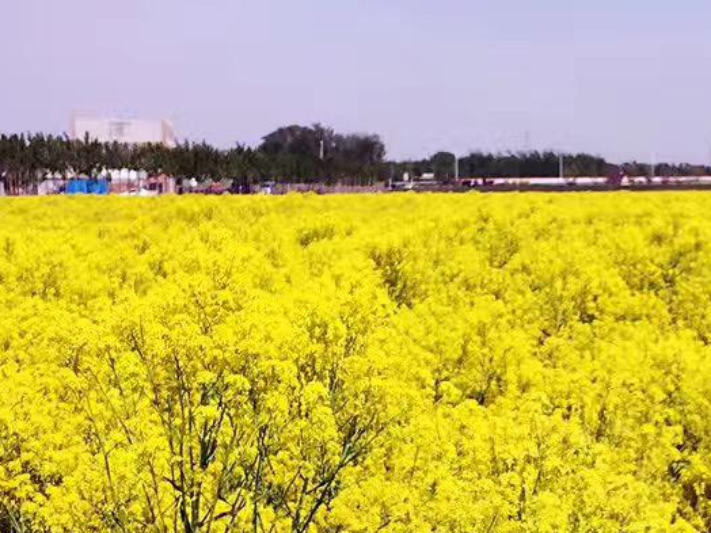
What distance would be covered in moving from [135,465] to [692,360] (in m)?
9.97

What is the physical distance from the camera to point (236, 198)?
48.8 meters

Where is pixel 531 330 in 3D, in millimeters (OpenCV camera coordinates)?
(3925, 1415, 23658)

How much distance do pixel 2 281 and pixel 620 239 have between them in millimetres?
17856

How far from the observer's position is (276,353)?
13.2 meters

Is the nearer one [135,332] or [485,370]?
[135,332]

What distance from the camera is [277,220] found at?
38199 mm

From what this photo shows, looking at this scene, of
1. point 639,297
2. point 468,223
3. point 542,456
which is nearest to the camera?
point 542,456

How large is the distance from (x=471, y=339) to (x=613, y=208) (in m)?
24.0

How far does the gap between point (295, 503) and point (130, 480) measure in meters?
2.22

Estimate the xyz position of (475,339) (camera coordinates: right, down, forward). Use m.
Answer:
(2.32, 1.41, 20.56)

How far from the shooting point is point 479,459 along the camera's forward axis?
12538 mm

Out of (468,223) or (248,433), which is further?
(468,223)

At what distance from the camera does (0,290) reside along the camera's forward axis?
81.8 feet

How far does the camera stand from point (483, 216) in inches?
1573

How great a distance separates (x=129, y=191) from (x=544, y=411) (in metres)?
65.8

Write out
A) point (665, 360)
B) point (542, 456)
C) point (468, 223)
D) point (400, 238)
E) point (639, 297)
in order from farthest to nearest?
point (468, 223) → point (400, 238) → point (639, 297) → point (665, 360) → point (542, 456)

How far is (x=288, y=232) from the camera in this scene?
34.1 meters

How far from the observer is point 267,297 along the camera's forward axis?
1536 cm

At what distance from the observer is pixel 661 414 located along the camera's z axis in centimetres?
1578

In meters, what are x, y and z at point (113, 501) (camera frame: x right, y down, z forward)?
(-2.60, 2.57, 11.98)

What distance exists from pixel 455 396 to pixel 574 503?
661 cm

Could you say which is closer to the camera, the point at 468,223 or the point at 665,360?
the point at 665,360
